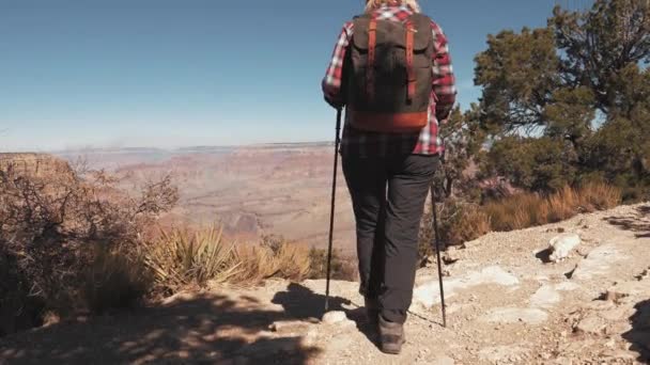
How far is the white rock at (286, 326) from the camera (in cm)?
322.7
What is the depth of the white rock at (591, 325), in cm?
272.1
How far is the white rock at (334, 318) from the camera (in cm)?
305.5
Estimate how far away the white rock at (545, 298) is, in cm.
352.5
